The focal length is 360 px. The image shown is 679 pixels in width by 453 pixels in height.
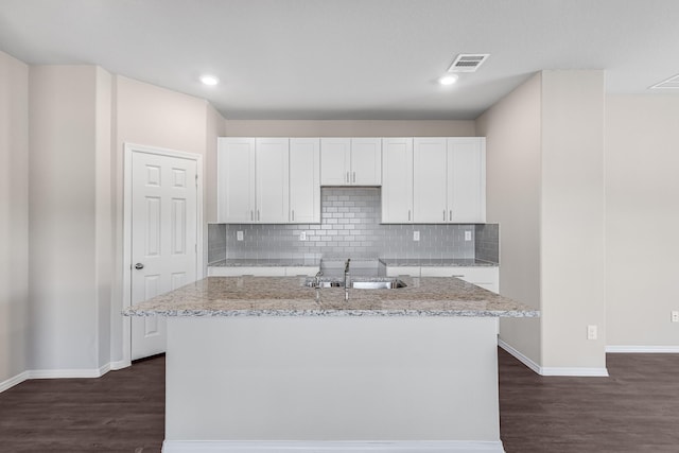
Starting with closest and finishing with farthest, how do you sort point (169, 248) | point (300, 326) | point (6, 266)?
point (300, 326)
point (6, 266)
point (169, 248)

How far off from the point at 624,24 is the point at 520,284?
2.25m

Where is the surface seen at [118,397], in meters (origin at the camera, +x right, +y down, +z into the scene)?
(-1.71, 1.32, 2.78)

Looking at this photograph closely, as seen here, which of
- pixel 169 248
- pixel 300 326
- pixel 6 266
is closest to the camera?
pixel 300 326

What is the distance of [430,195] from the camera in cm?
441

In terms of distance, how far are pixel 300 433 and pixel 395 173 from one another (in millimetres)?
3129

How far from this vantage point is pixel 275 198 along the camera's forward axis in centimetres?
439

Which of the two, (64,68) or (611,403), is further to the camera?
(64,68)

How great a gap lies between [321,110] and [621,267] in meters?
3.70

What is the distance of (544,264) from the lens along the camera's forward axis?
127 inches

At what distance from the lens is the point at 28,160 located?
3143 millimetres

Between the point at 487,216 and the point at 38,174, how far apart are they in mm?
4592

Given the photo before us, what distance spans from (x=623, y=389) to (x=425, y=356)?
6.97 ft

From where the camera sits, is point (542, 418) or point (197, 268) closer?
point (542, 418)

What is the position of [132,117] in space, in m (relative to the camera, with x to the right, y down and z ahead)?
(-1.99, -1.05, 3.45)

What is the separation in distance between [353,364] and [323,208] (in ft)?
9.44

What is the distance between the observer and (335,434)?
2.01 metres

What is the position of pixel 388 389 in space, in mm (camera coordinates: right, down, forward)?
(276, 913, 2012)

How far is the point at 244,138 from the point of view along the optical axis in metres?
4.37

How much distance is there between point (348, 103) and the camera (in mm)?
4086

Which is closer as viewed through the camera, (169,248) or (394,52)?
(394,52)

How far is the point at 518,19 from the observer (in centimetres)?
242

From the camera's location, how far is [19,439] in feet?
7.36
